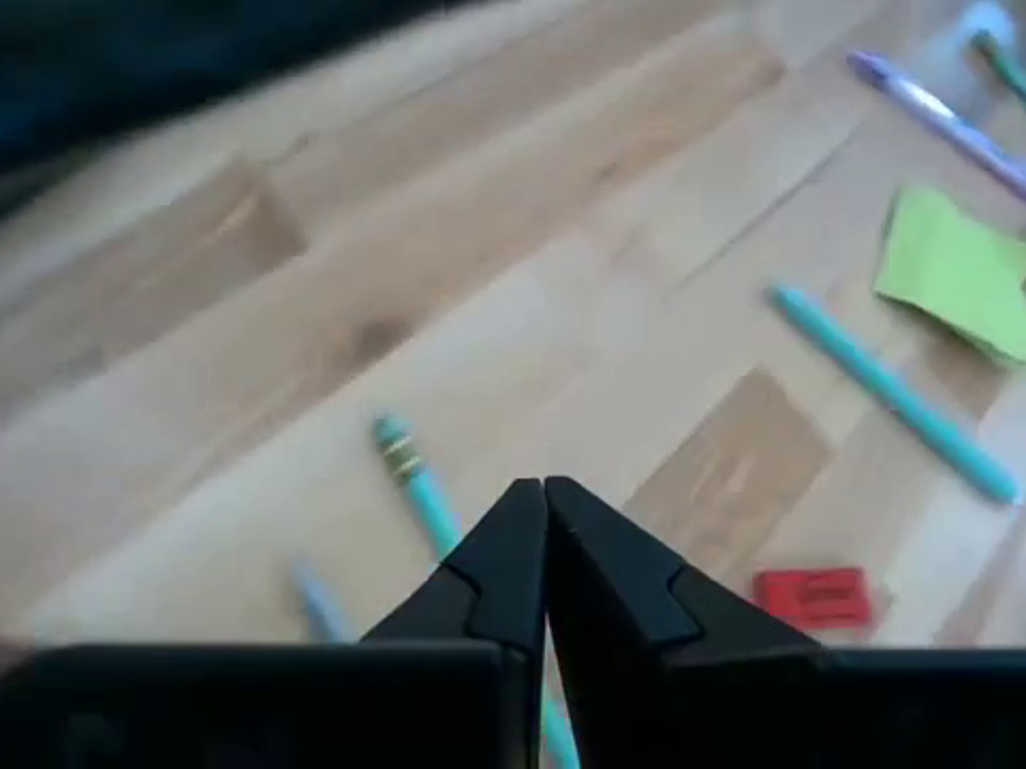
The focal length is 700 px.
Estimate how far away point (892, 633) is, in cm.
25.2
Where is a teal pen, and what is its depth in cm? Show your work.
Location: (975, 462)
Endpoints: (774, 287), (1018, 501)
Size in the image = sqrt((1018 - 774)^2 + (501 - 287)^2) = 325 px
Real size: about 13.8 cm
Depth = focal length * real size / size in the image = 700 * 13.8 / 325 = 29.7 cm
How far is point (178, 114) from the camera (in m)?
0.225
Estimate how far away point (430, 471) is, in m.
0.214
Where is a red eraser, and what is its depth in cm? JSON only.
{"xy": [813, 599], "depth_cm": 23.7}
